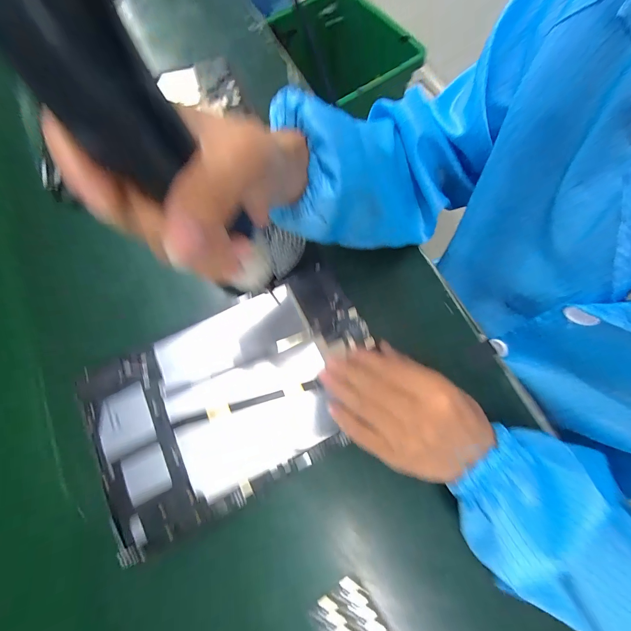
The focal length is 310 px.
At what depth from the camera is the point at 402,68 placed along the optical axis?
59.4cm

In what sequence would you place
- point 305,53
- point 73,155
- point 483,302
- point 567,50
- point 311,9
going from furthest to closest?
point 305,53 → point 311,9 → point 483,302 → point 567,50 → point 73,155

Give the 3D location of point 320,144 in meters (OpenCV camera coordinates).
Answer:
(0.003, -0.106, 0.189)

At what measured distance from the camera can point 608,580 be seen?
19.1cm

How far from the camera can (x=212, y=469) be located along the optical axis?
0.778 ft

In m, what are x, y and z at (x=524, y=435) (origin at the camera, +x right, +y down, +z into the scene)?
(0.156, 0.090, 0.230)

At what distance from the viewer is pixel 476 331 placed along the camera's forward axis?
11.78 inches

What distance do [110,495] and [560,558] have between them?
0.301 meters

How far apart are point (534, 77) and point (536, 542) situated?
29.2 cm

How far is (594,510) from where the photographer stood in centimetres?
18.3

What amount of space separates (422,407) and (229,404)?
0.152m

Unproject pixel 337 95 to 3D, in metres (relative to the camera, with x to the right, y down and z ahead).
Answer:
(0.064, -0.638, 0.891)

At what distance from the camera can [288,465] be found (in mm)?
241

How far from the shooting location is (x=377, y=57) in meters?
0.852

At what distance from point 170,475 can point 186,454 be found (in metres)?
0.020

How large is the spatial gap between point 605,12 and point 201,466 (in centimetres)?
38.3

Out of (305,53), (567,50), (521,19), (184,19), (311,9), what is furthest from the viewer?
(305,53)

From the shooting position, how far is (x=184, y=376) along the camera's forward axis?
25.9cm

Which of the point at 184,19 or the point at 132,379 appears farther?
the point at 184,19

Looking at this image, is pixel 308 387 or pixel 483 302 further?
pixel 483 302

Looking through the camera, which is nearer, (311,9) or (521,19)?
(521,19)

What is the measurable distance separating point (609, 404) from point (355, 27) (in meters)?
0.937

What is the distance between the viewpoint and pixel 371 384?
0.232 metres
